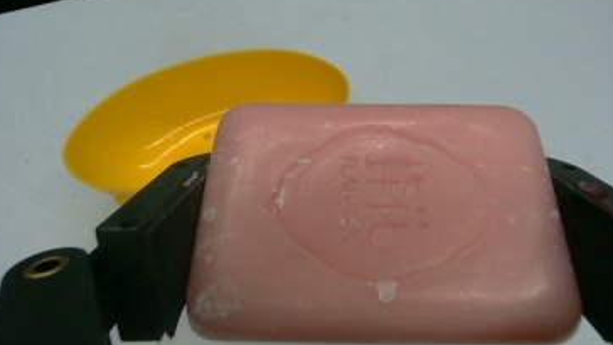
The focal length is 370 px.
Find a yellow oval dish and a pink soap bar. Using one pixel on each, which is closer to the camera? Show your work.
Yellow oval dish: pixel (149, 127), depth ≈ 18.5 cm
Pink soap bar: pixel (383, 238), depth ≈ 7.0 cm
Depths: 7.0 < 18.5
Closer: pink soap bar
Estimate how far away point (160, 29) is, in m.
0.29
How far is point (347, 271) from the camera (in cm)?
6.8
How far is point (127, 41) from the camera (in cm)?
27.8
